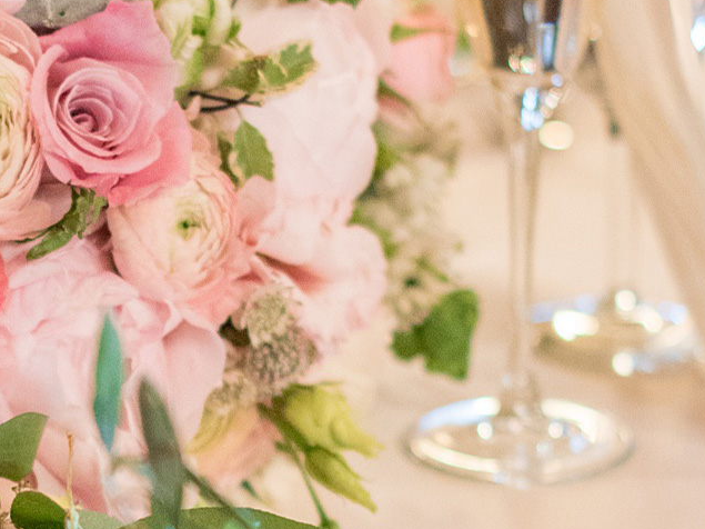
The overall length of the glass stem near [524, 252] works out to 96 millimeters.
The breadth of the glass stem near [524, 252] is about 7 millimeters.
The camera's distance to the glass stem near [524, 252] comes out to 1185 millimeters.
